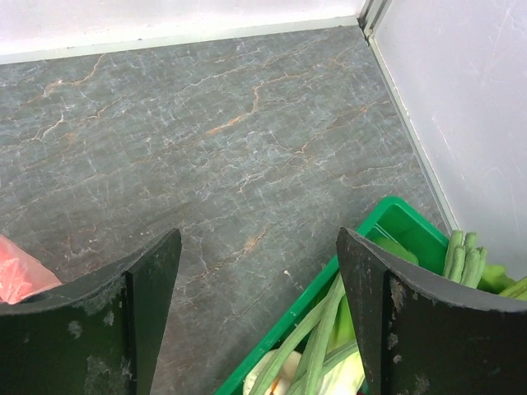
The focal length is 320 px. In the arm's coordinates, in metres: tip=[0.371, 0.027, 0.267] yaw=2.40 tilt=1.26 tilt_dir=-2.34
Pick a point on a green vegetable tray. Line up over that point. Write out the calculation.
Green vegetable tray: at (394, 220)
Where the gripper would land: (243, 292)
Gap right in the image ≈ 0.182 m
Gap up in the image ≈ 0.080 m
Image right, in the arm's axes = (cos(yaw), sin(yaw)) = (cos(2.40), sin(2.40)) = (-0.737, 0.675)
Image up, in the arm's axes = (-sin(yaw), cos(yaw)) = (-0.675, -0.737)
Move = gap right × image right + gap up × image up = 0.182 × (-0.737, 0.675) + 0.080 × (-0.675, -0.737) = (-0.188, 0.064) m
Target = tip + move = (0.371, 0.027) + (-0.188, 0.064) = (0.183, 0.091) m
Distance to move = √((-0.188)² + 0.064²) = 0.199 m
Lined up before moving (within 0.02 m)? 0.199 ≥ 0.02, so no
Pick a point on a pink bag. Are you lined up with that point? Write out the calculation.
Pink bag: at (25, 277)
Where the gripper would land: (243, 292)
Gap right in the image ≈ -0.115 m
Gap up in the image ≈ -0.015 m, after correcting for the viewing angle (in raw pixels, the point is above the landing spot)
Image right, in the arm's axes = (cos(yaw), sin(yaw)) = (cos(2.40), sin(2.40)) = (-0.737, 0.675)
Image up, in the arm's axes = (-sin(yaw), cos(yaw)) = (-0.675, -0.737)
Move = gap right × image right + gap up × image up = -0.115 × (-0.737, 0.675) + (-0.015) × (-0.675, -0.737) = (0.095, -0.067) m
Target = tip + move = (0.371, 0.027) + (0.095, -0.067) = (0.466, -0.040) m
Distance to move = √(0.095² + (-0.067)²) = 0.116 m
Lined up (within 0.02 m)? 0.116 ≥ 0.02, so no
